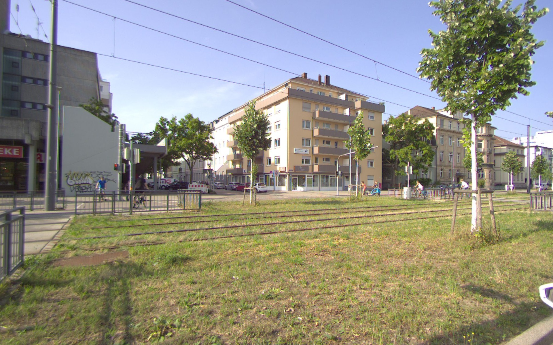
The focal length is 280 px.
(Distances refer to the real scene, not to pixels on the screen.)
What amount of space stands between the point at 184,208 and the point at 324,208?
697 cm

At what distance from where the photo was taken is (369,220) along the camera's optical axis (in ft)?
33.2

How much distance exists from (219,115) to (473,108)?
70.2 metres

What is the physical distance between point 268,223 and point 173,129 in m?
29.7

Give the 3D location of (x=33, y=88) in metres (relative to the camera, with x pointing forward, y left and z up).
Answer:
(41.25, 35.62, 12.08)

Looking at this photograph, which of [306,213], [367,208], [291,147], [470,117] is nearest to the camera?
[470,117]

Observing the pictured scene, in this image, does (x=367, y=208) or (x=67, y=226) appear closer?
(x=67, y=226)

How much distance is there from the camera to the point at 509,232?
7333 mm

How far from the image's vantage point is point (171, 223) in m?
9.40

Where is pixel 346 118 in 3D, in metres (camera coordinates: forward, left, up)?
(47.83, -11.37, 9.10)

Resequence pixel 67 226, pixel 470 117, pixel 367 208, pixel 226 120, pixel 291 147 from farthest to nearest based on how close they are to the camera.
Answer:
pixel 226 120
pixel 291 147
pixel 367 208
pixel 67 226
pixel 470 117

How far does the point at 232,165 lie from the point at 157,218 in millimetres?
48251

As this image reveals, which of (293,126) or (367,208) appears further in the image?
(293,126)

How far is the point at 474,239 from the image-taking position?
20.6ft

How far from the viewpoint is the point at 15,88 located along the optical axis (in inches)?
1587

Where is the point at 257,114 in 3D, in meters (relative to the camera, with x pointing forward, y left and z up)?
(16.86, 1.24, 3.45)

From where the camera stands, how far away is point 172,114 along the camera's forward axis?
118 feet

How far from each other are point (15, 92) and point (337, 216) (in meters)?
51.0

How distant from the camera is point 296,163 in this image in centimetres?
4435

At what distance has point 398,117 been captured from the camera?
48728 mm

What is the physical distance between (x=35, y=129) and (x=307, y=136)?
33362 millimetres

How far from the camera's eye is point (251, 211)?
12786 millimetres

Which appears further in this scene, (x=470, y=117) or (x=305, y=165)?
(x=305, y=165)
